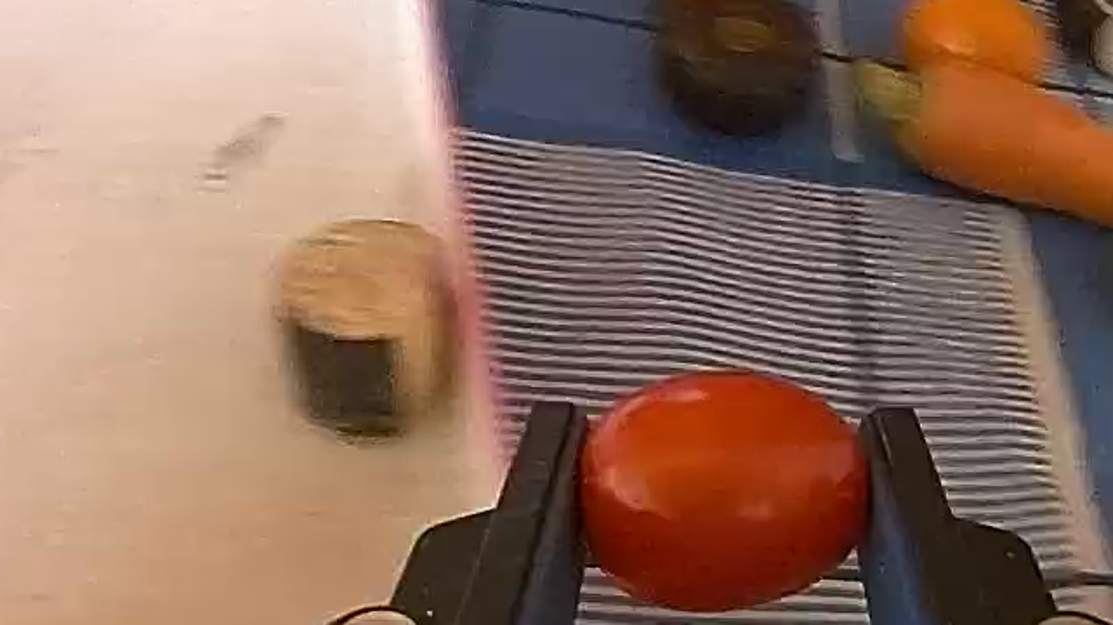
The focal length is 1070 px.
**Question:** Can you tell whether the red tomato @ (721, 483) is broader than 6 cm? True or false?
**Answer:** False

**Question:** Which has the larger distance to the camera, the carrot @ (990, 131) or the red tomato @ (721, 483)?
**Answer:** carrot

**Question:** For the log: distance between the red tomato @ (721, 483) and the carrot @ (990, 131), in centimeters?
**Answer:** 16.3

